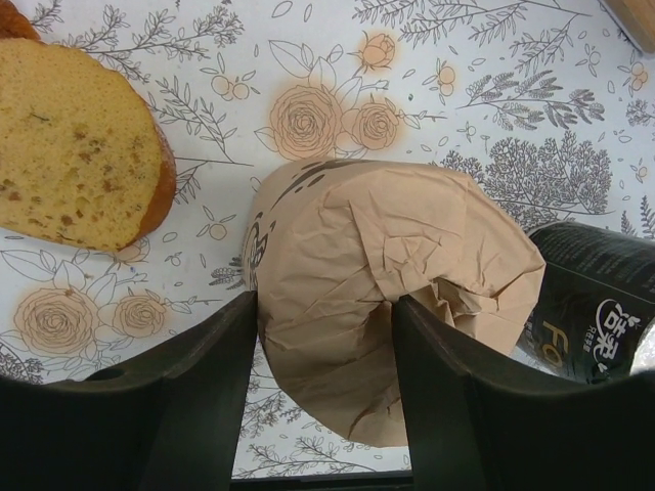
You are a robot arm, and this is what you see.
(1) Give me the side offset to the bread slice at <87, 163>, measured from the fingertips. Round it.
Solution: Left: 4 inches.
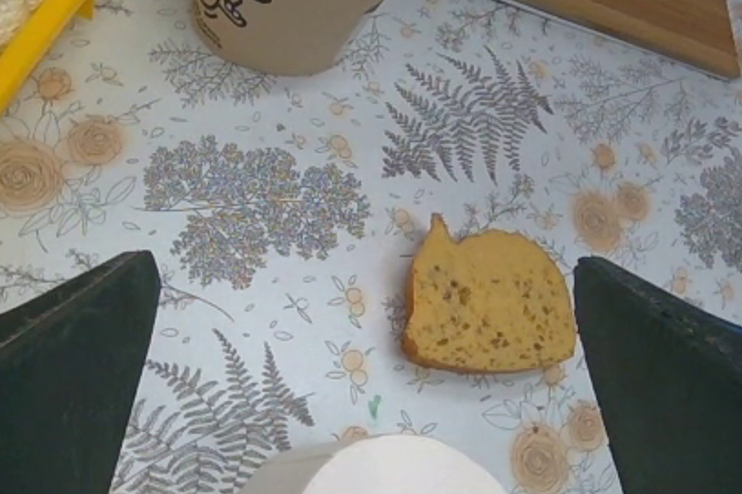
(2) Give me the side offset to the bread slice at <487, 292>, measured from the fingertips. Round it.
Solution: Right: 3 inches.
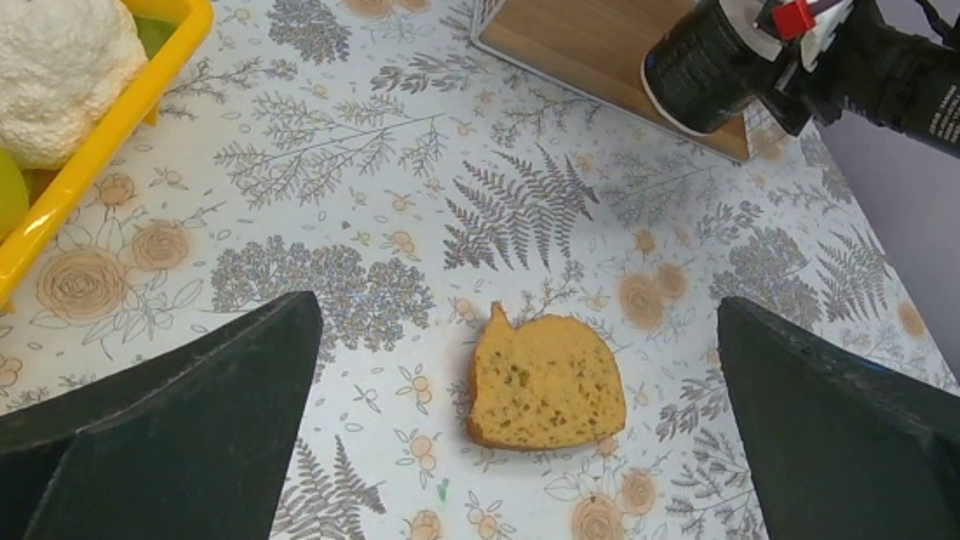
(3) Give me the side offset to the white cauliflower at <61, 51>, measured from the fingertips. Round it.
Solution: Left: 8 inches.
